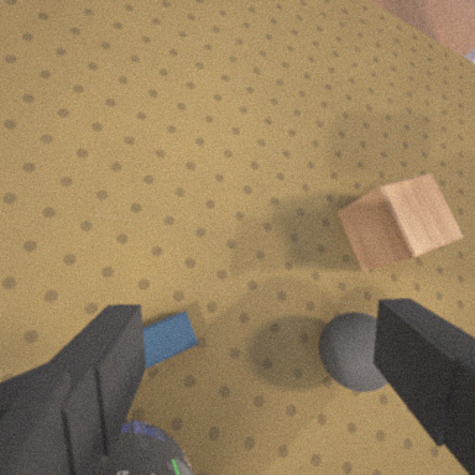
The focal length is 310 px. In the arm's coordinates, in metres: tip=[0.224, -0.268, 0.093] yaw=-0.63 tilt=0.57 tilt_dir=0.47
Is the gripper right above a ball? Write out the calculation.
Ball: pixel (351, 351)
Spot straight below the gripper: (203, 334)
Gap right in the picture: about 0.070 m
Gap up in the picture: about -0.010 m
Picture right, in the arm's axes = (cos(yaw), sin(yaw)) = (cos(-0.63), sin(-0.63)) = (0.808, -0.589)
Picture up, in the arm's axes = (-sin(yaw), cos(yaw)) = (0.589, 0.808)
Move = gap right * picture right + gap up * picture up = 0.070 * (0.808, -0.589) + (-0.010) * (0.589, 0.808) = (0.051, -0.049) m
New position = tip + move = (0.224, -0.268) + (0.051, -0.049) = (0.275, -0.317) m
Distance to move = sqrt(0.051^2 + (-0.049)^2) = 0.071 m
Lined up (within 0.02 m)? 0.071 >= 0.02, so no
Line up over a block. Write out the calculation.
Block: pixel (168, 338)
Spot straight below the gripper: (203, 334)
Gap right in the picture: about -0.021 m
Gap up in the picture: about 0.000 m
Picture right, in the arm's axes = (cos(yaw), sin(yaw)) = (cos(-0.63), sin(-0.63)) = (0.808, -0.589)
Picture up, in the arm's axes = (-sin(yaw), cos(yaw)) = (0.589, 0.808)
Move = gap right * picture right + gap up * picture up = -0.021 * (0.808, -0.589) + 0.000 * (0.589, 0.808) = (-0.017, 0.012) m
New position = tip + move = (0.224, -0.268) + (-0.017, 0.012) = (0.207, -0.256) m
Distance to move = sqrt((-0.017)^2 + 0.012^2) = 0.021 m
Already lined up (within 0.02 m)? 0.021 >= 0.02, so no
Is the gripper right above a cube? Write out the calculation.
Cube: pixel (398, 222)
Spot straight below the gripper: (203, 334)
Gap right in the picture: about 0.108 m
Gap up in the picture: about 0.061 m
Picture right, in the arm's axes = (cos(yaw), sin(yaw)) = (cos(-0.63), sin(-0.63)) = (0.808, -0.589)
Picture up, in the arm's axes = (-sin(yaw), cos(yaw)) = (0.589, 0.808)
Move = gap right * picture right + gap up * picture up = 0.108 * (0.808, -0.589) + 0.061 * (0.589, 0.808) = (0.123, -0.014) m
New position = tip + move = (0.224, -0.268) + (0.123, -0.014) = (0.347, -0.282) m
Distance to move = sqrt(0.123^2 + (-0.014)^2) = 0.124 m
Lined up (within 0.02 m)? 0.124 >= 0.02, so no
